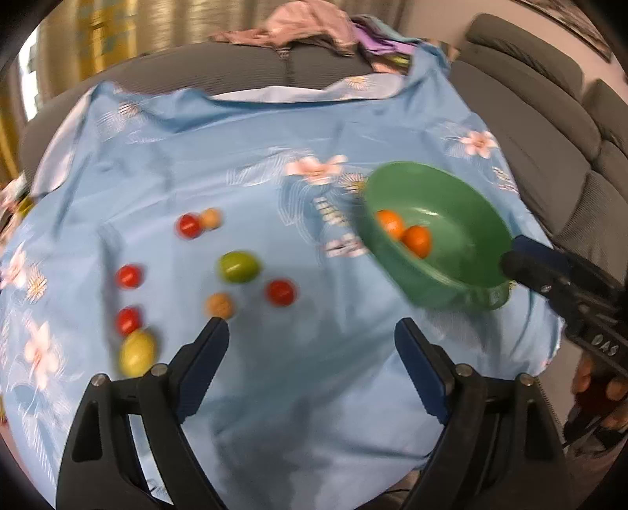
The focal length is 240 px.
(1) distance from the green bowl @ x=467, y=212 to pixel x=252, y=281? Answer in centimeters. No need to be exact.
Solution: 31
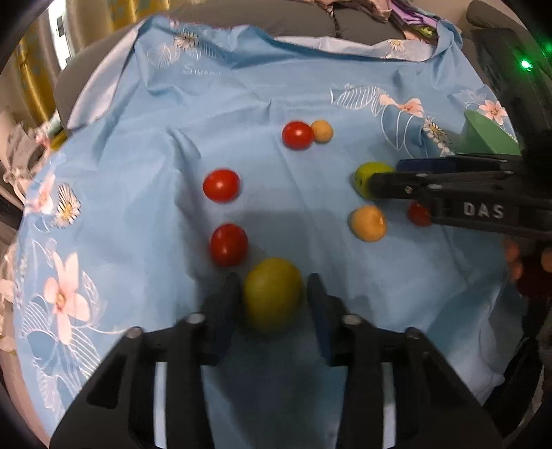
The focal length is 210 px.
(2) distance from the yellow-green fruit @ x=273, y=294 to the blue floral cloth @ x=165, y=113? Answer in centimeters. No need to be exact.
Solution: 30
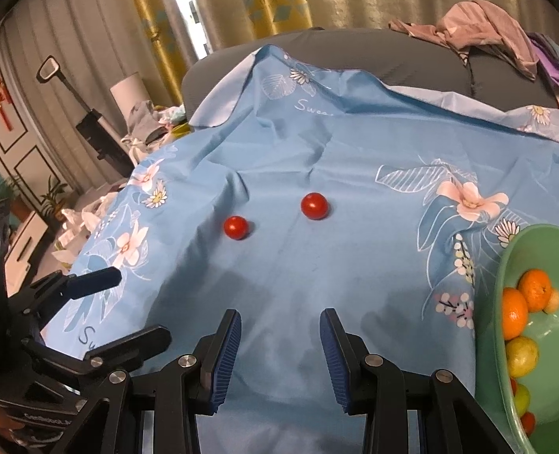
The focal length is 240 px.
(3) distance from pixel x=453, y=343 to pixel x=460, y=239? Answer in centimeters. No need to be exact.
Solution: 10
